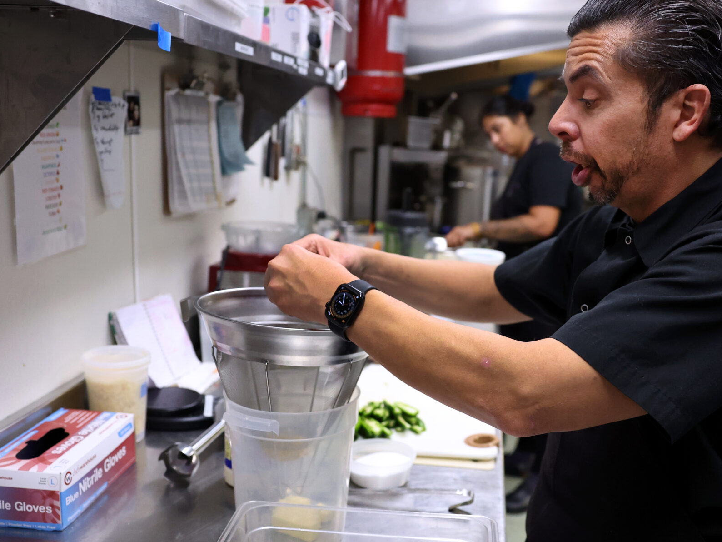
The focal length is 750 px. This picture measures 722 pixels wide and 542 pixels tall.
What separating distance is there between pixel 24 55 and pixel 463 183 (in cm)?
418

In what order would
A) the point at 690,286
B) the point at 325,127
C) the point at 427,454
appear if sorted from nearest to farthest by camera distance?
the point at 690,286 < the point at 427,454 < the point at 325,127

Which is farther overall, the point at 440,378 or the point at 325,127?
the point at 325,127

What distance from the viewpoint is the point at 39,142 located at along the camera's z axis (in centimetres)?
142

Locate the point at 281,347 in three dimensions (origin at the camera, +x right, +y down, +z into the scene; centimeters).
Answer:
(-12, 12, 114)

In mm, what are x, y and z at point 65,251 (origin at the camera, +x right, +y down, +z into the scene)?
(-577, -37, 1529)

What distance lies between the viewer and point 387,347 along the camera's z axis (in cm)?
100

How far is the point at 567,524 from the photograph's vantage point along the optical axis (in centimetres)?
117

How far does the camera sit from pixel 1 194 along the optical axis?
132cm

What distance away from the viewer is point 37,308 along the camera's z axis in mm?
1455

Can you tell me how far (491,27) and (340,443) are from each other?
352cm

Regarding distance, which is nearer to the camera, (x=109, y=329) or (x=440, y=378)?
(x=440, y=378)

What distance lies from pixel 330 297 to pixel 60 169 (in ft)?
2.30

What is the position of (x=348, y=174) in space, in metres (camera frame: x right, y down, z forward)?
(-0.07, -0.59, 4.64)

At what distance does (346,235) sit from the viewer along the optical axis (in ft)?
10.9

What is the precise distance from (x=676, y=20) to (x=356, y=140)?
3630 millimetres

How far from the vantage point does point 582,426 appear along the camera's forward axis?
36.9 inches

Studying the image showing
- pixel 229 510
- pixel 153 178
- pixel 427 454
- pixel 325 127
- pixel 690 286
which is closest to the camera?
pixel 690 286

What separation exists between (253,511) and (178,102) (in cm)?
121

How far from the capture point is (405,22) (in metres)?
4.05

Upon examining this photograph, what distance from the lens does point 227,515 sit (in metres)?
1.31

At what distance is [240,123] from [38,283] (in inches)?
41.6

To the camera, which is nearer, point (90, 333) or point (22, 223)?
point (22, 223)
